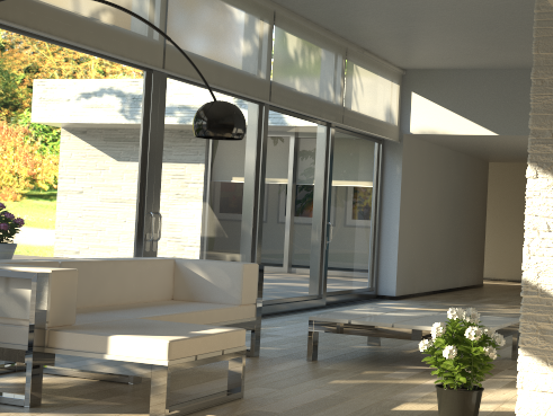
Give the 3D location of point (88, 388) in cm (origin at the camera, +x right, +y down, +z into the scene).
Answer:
(-100, 97, 548)

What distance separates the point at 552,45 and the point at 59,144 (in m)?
3.62

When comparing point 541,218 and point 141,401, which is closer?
point 541,218

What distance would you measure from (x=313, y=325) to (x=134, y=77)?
240cm

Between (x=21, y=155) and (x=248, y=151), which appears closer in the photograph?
(x=21, y=155)

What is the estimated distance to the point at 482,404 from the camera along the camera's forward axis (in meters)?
5.42

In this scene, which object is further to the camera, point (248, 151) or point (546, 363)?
point (248, 151)

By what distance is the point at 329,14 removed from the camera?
999 centimetres

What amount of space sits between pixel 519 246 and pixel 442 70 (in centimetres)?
764

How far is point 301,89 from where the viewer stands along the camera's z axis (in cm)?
1028

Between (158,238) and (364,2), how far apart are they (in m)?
3.12

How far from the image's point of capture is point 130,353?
475cm

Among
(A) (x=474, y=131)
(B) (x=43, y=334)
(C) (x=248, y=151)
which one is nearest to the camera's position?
(B) (x=43, y=334)

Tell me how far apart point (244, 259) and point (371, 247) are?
3880 millimetres

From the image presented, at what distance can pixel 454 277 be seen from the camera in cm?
1562

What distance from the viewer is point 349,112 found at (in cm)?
1151

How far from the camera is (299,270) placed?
35.4 ft

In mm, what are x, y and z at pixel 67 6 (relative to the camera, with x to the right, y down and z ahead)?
(-1398, -1355, 6866)

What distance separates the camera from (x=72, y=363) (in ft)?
16.0

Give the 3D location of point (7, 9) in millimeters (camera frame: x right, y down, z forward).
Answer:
(-1654, -1226, 6355)

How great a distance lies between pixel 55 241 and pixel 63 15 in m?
1.53

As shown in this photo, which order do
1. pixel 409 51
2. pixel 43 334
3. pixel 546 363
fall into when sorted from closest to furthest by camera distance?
pixel 546 363 → pixel 43 334 → pixel 409 51

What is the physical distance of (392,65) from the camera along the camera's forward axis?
12676 millimetres
